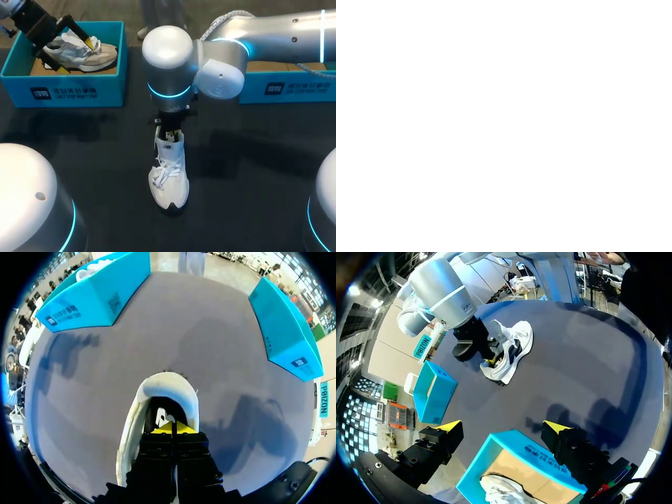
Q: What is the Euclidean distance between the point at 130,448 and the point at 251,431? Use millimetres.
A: It comes to 234 mm.
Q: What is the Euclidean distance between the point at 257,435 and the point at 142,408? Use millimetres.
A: It comes to 256 mm.
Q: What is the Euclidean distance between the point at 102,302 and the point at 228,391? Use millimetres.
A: It comes to 301 mm.
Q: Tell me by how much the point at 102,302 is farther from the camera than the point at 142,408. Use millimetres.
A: Around 42 mm deeper.
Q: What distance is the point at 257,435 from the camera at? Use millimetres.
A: Depth: 179 mm.
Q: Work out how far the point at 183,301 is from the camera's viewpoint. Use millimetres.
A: Around 235 mm.
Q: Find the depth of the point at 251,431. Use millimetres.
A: It's roughly 181 mm from the lens.
